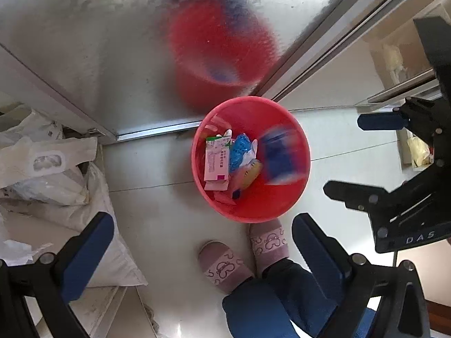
- The dimpled metal panel seen at x=94, y=23 or the flat pink-and-white carton seen at x=216, y=161: which one is farther away from the camera? Answer in a sentence.
- The flat pink-and-white carton is the farther one.
- What is the longest measurement of the flat pink-and-white carton seen at x=216, y=161? Answer in a sentence.
- That's around 13.0 cm.
- narrower than 3 cm, the flat pink-and-white carton seen at x=216, y=161? (Y/N)
- N.
